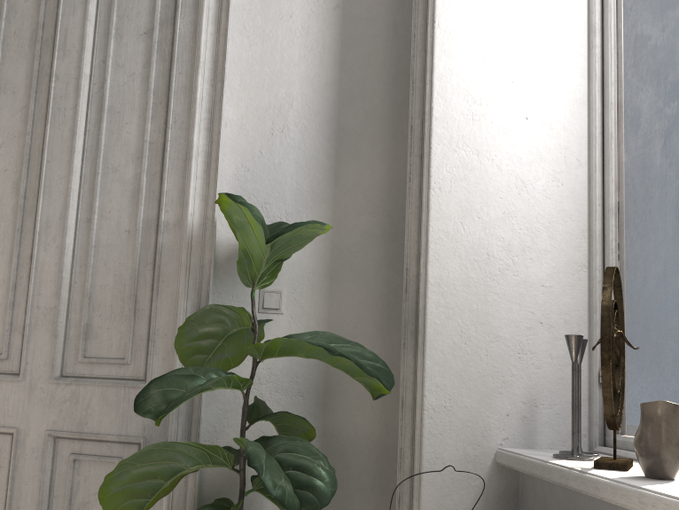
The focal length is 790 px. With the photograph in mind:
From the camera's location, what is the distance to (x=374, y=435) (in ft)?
8.04

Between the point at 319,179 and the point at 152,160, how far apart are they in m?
0.57

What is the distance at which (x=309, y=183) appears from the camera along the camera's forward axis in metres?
2.57

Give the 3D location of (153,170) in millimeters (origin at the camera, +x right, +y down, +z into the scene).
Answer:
(-619, -280, 2620)

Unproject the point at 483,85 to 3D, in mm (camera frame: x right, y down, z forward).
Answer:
(415, -488, 2279)

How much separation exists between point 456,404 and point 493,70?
37.8 inches

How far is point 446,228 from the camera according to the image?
86.6 inches

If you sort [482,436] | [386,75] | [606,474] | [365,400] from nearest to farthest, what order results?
[606,474], [482,436], [365,400], [386,75]

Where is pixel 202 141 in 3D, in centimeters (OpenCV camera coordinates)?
(-44, -37, 256)

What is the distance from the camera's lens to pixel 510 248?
220 cm

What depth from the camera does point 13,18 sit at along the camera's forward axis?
2938mm

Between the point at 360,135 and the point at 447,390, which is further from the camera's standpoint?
the point at 360,135

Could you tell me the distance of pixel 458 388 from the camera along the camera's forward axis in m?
2.13

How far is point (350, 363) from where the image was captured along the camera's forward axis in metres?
2.01

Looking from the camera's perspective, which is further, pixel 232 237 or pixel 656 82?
pixel 232 237

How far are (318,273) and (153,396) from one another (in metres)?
0.77

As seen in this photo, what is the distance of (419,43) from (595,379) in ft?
3.61

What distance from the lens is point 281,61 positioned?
2.63 m

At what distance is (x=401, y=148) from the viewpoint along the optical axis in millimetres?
2611

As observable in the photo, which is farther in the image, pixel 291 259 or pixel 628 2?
pixel 291 259

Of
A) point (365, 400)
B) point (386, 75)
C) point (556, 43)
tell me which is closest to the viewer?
point (556, 43)

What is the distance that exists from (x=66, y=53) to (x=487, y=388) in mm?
1866

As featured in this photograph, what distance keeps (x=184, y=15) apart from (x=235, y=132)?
1.49 feet
